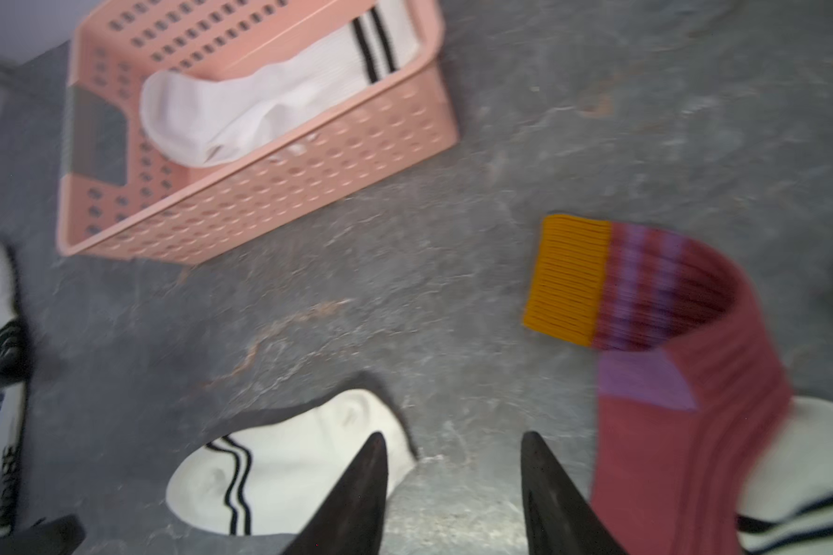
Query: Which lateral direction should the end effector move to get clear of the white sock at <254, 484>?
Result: right
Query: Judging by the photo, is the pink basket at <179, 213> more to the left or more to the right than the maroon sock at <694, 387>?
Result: left
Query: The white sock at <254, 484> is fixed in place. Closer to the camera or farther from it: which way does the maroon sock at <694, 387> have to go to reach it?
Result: farther
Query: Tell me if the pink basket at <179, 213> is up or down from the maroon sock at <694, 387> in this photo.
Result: up
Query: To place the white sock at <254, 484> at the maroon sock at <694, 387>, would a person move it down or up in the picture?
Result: up
